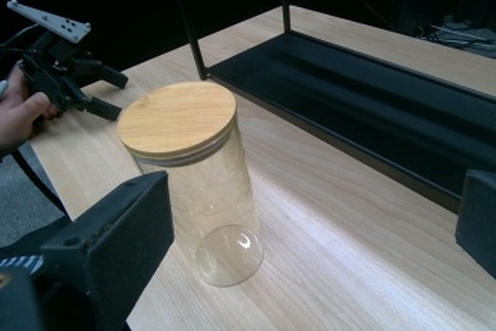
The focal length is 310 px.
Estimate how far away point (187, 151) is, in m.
0.157
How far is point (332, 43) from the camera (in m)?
0.541
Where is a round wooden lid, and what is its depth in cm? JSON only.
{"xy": [176, 121], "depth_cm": 17.2}
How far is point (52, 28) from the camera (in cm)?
38.3
